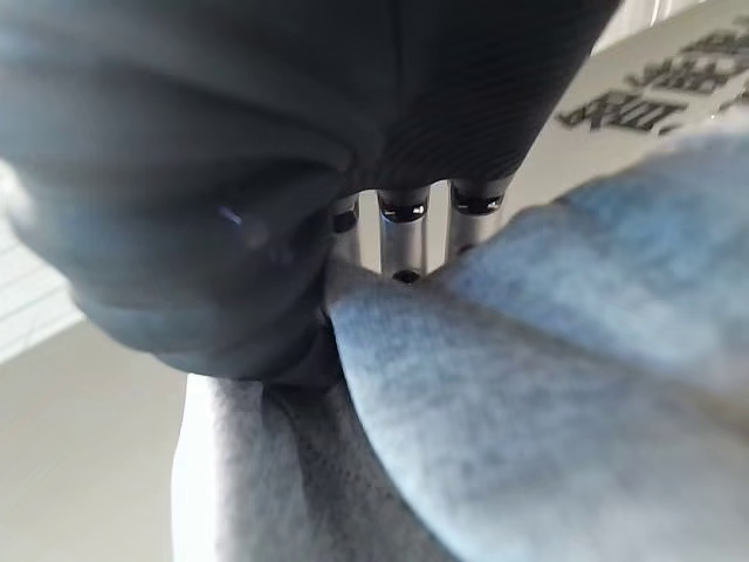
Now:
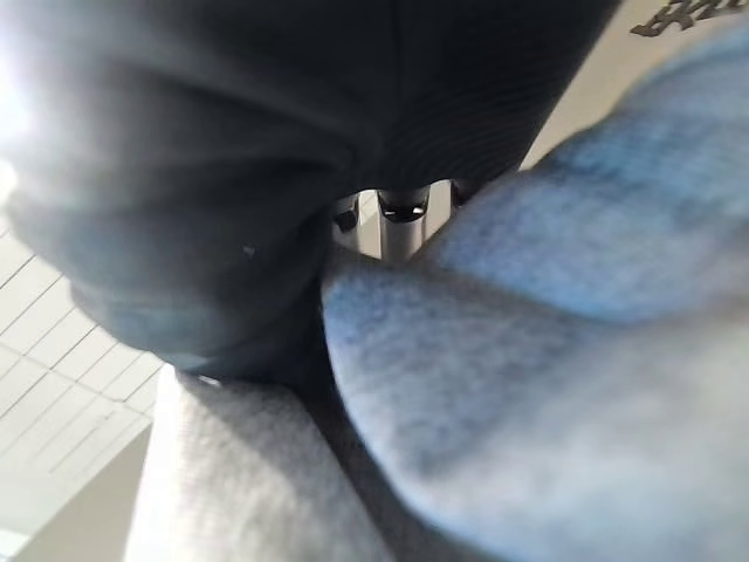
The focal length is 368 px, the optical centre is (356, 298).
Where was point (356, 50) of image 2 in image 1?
on the gripper
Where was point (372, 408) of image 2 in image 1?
moved
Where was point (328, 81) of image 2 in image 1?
on the gripper
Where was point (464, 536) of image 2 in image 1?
out of view
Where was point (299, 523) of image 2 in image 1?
out of view
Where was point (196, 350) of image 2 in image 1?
on the gripper
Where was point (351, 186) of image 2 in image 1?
on the gripper
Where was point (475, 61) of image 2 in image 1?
on the gripper
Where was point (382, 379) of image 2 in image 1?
moved
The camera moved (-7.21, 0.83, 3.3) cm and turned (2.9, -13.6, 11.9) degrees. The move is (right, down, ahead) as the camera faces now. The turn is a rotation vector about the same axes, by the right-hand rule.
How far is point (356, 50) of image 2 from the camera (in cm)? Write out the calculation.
In image 1: it moves with the camera, so can't triangulate
Estimated depth ≈ 5.3 cm
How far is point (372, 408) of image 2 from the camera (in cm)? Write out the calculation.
In image 1: it moved, so can't triangulate
Estimated depth ≈ 7.5 cm
